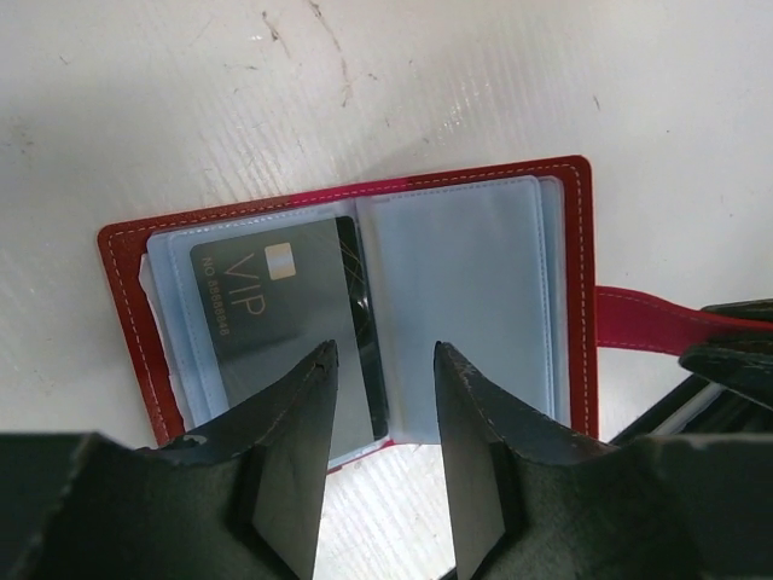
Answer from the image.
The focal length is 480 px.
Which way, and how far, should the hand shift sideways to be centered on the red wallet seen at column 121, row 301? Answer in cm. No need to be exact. 8 centimeters to the left, approximately.
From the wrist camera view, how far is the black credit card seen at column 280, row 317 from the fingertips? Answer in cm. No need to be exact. Around 4 centimeters, I'd say.
